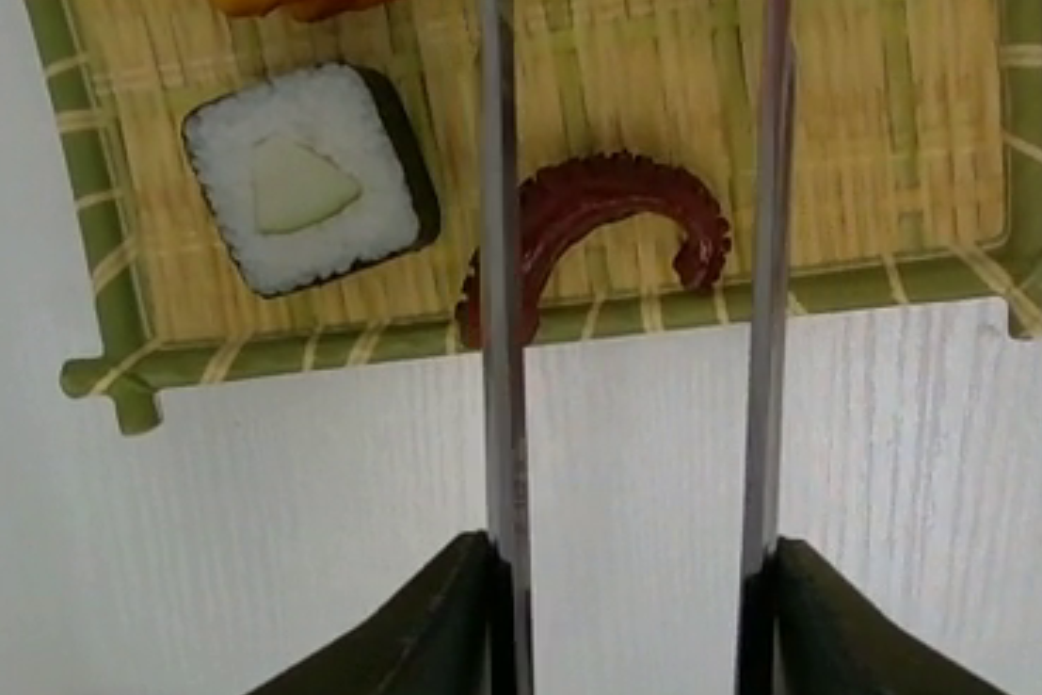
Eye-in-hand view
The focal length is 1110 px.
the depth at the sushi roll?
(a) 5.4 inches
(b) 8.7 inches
b
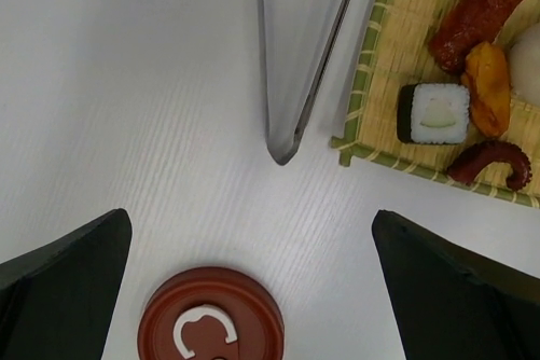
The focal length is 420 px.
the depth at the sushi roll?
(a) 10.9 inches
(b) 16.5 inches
a
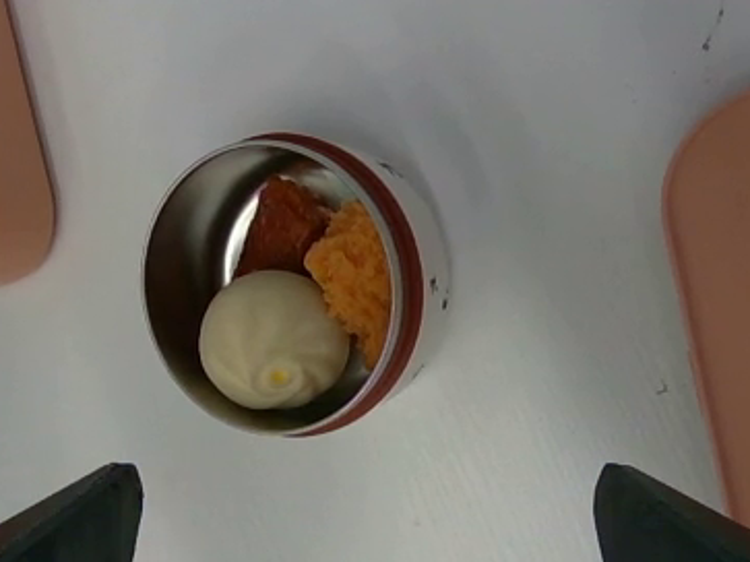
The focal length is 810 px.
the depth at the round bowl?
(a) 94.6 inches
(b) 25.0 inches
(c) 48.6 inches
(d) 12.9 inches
d
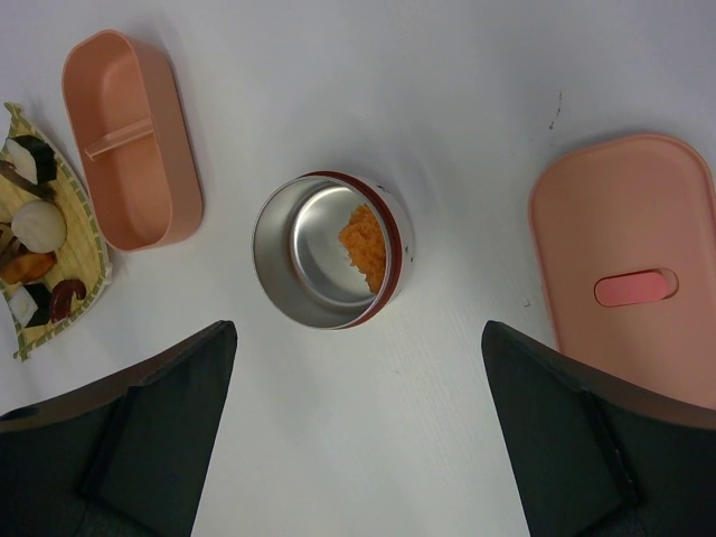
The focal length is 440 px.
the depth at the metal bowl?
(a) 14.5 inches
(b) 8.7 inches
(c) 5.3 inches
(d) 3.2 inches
a
